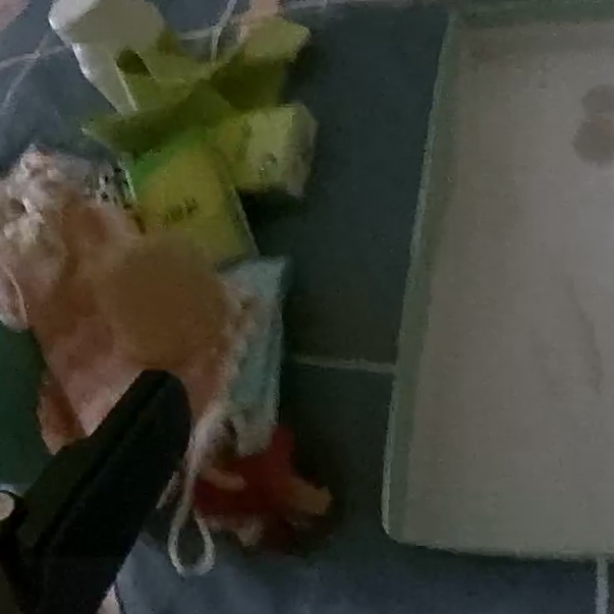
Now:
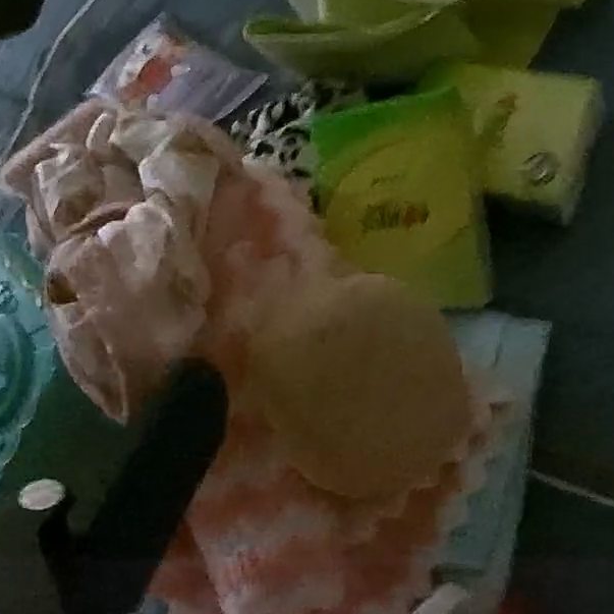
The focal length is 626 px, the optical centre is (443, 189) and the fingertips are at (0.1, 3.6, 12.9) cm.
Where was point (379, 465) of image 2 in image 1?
[173, 339]
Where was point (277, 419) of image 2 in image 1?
[113, 320]
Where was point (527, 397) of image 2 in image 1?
[272, 301]
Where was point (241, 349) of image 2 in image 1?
[89, 289]
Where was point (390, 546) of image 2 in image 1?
[196, 399]
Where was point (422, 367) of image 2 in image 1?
[188, 277]
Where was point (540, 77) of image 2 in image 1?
[267, 111]
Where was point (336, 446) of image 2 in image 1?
[145, 328]
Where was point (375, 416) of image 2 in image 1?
[168, 311]
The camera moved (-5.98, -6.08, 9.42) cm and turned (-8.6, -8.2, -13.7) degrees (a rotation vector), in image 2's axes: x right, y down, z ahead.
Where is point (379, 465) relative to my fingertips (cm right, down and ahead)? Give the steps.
Match in image 1: (173, 339)
Lens distortion: noticeable, but triangulation still works here
Without the rotation = (173, 339) rotated by (8.6, 8.2, 13.7) degrees = (262, 185)
Disparity in y = 185 − 465 = -280 px
Pixels from centre = 185 − 189 = -4 px
Depth = (focal length × move down − pixels from centre × move ahead) ÷ disparity = (626 × (-6.08) − (-4) × 9.42) ÷ (-280) = (-3806.08 − (-37.68)) ÷ (-280) = -3768.4 ÷ (-280) = 13.5 cm
Right of the camera ≈ -1.5 cm
Down from the camera ≈ 6.4 cm
From the fingertips = (right, down, depth) − fingertips = (-1.5, 6.4, 13.5) − (0.1, 3.6, 12.9) = (-1.6, 2.8, 0.6) cm
Would the fingertips close on that exact spot? no
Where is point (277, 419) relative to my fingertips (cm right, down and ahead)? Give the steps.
Match in image 1: (113, 320)
Lens distortion: noticeable, but triangulation still works here
Without the rotation = (113, 320) rotated by (8.6, 8.2, 13.7) degrees = (213, 155)
Disparity in y = 155 − 419 = -264 px
Pixels from centre = 155 − 189 = -34 px
Depth = (focal length × move down − pixels from centre × move ahead) ÷ disparity = (626 × (-6.08) − (-34) × 9.42) ÷ (-264) = (-3806.08 − (-320.28)) ÷ (-264) = -3485.8 ÷ (-264) = 13.2 cm
Right of the camera ≈ -3.8 cm
Down from the camera ≈ 5.2 cm
From the fingertips = (right, down, depth) − fingertips = (-3.8, 5.2, 13.2) − (0.1, 3.6, 12.9) = (-3.9, 1.6, 0.3) cm
Would the fingertips close on that exact spot? maybe
